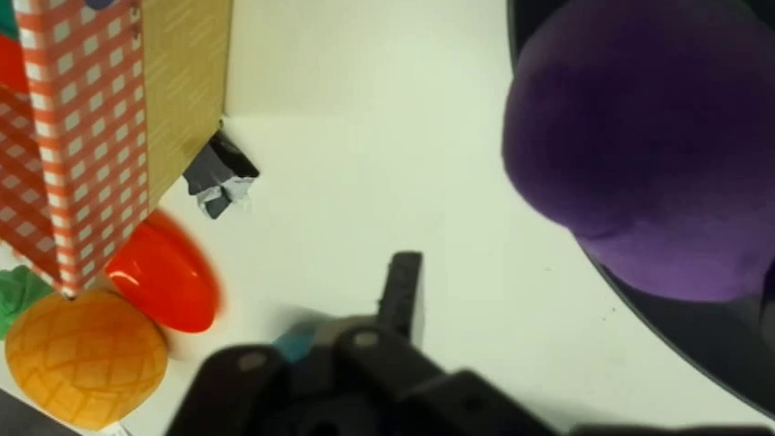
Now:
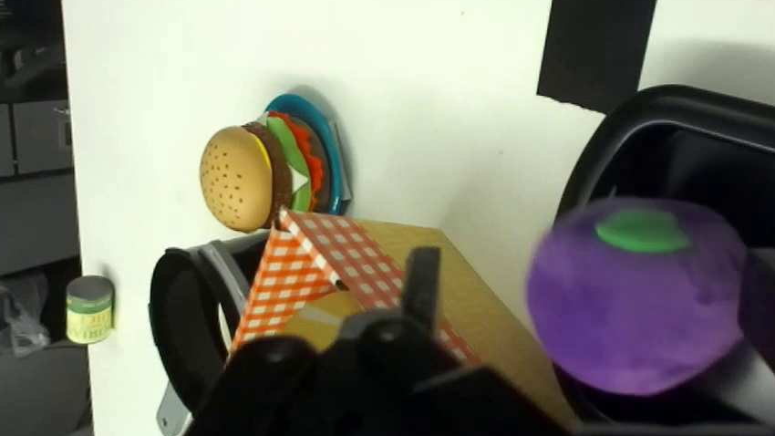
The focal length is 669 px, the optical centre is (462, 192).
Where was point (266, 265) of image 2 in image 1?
out of view
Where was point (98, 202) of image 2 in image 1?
out of view
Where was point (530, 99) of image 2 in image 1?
out of view
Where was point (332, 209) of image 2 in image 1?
out of view
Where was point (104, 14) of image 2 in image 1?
out of view
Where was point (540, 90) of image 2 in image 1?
out of view
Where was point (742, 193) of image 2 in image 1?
out of view
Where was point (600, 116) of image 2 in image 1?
out of view
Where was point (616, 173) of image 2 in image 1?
out of view
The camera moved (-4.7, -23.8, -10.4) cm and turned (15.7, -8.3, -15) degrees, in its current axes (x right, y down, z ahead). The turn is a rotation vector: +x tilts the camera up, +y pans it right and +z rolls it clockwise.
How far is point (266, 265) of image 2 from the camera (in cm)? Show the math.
Same point in image 1: out of view, so can't triangulate
Depth by eye ≈ 31.3 cm
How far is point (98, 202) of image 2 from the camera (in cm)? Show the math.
Same point in image 1: out of view, so can't triangulate
Depth by eye ≈ 71.2 cm
